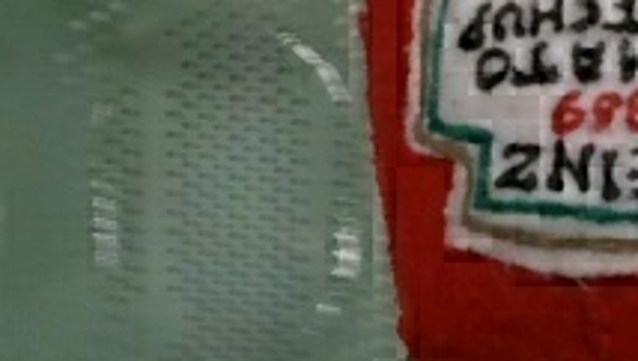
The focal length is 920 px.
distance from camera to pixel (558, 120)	11.8 cm
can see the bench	NO
